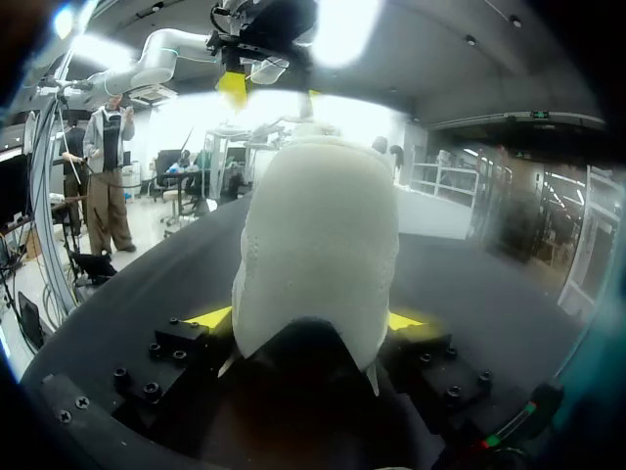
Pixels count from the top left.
Weighing the spot at (x=210, y=252) against the spot at (x=421, y=187) for camera distance, the nearer is the spot at (x=210, y=252).
The spot at (x=421, y=187) and the spot at (x=318, y=275) sit about 5.214 metres from each other.
The spot at (x=318, y=275) sits 0.068 metres from the camera.
The range from the camera to the spot at (x=304, y=195) is 0.068 metres.
The depth at the spot at (x=287, y=312) is 0.069 metres.
The real-world distance between the spot at (x=210, y=252) and the spot at (x=145, y=144) is approximately 5.721 metres.
